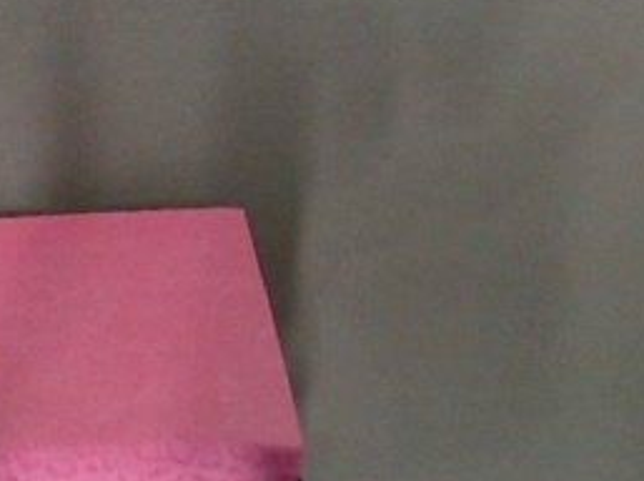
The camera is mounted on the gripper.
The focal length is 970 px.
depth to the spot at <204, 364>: 5.3 inches
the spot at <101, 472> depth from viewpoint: 4.8 inches
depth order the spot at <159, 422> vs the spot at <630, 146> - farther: the spot at <630, 146>
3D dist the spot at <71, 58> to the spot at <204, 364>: 2.4 inches
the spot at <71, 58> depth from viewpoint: 6.3 inches
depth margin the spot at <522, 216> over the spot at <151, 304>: 2.4 inches
